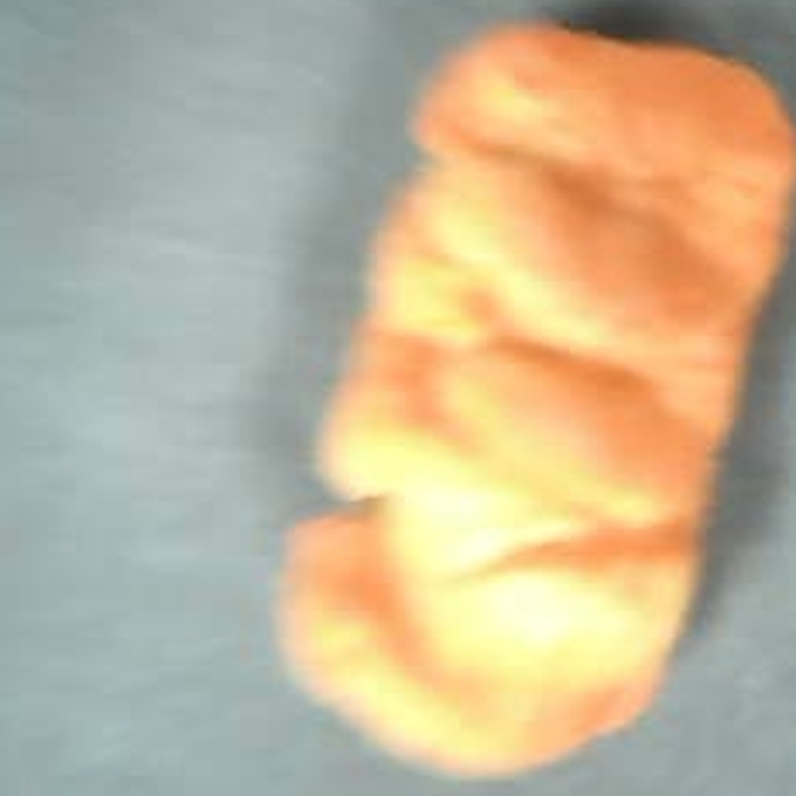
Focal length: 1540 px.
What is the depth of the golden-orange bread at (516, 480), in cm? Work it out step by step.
Real size ≈ 10.9 cm
Endpoints: (436, 765), (639, 45)
Size in the image = √((639 - 436)² + (765 - 45)²) = 748 px
Distance = focal length · real size / size in the image = 1540 · 10.9 / 748 = 22.4 cm
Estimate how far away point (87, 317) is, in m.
0.288
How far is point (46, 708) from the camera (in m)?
0.286
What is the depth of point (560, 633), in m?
0.215
